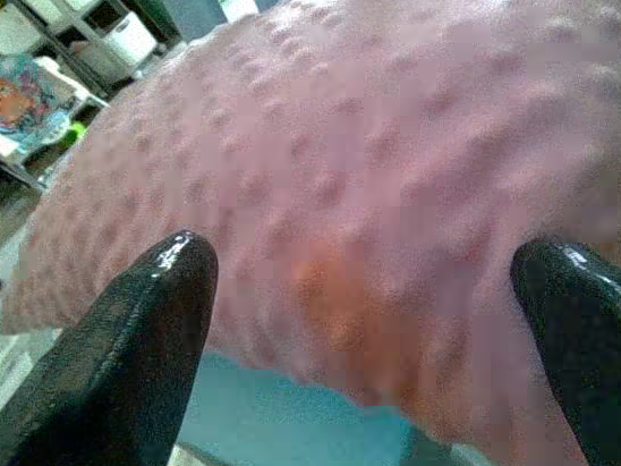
From the camera's point of view, is point (367, 226) more than 6 cm away?
Answer:
yes
In this picture, how far from the camera is point (577, 176)?
Answer:
10.5 cm
Taking 7 cm as the threshold, is point (312, 154) beyond it from the camera?
Answer:
yes
